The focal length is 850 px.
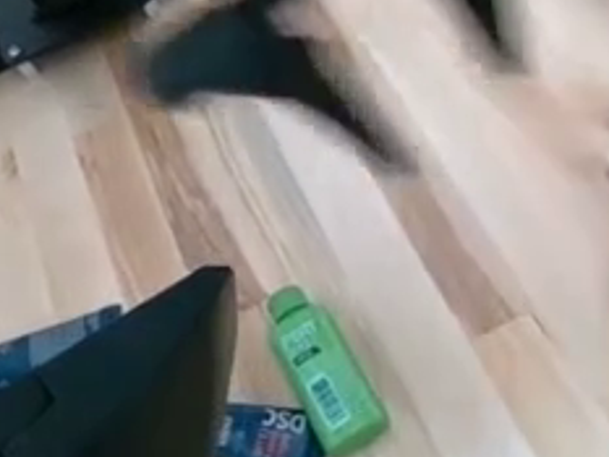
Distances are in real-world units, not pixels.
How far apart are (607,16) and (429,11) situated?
12.6 cm

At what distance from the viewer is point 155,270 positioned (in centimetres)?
55.8

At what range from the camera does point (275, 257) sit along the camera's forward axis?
541 millimetres

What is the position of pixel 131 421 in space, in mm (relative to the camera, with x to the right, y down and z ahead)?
(-14, 16, 74)

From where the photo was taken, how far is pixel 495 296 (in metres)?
0.49

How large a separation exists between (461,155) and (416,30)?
0.12 metres

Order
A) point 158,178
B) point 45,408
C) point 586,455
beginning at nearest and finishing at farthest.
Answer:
point 45,408
point 586,455
point 158,178

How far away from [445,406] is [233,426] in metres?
0.12

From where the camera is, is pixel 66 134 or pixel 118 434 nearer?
pixel 118 434

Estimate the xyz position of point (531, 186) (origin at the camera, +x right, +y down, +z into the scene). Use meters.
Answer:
(0.141, -0.026, 0.520)

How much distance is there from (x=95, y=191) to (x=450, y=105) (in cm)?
25.2

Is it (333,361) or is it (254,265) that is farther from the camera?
(254,265)

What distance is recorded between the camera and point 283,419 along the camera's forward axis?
47.4 cm

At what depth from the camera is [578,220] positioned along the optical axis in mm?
502

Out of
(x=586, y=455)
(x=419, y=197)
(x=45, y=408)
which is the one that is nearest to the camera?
(x=45, y=408)

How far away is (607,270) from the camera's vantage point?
48.3 cm

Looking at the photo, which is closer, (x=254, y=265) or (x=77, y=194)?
(x=254, y=265)

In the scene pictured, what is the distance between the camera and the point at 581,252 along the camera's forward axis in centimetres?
49.1

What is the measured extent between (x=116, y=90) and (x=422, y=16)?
0.23 m

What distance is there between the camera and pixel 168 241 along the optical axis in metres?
0.57

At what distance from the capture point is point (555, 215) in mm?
506

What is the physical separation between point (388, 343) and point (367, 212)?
0.09 meters

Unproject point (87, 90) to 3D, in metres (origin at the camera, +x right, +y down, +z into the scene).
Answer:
(-0.164, -0.106, 0.651)
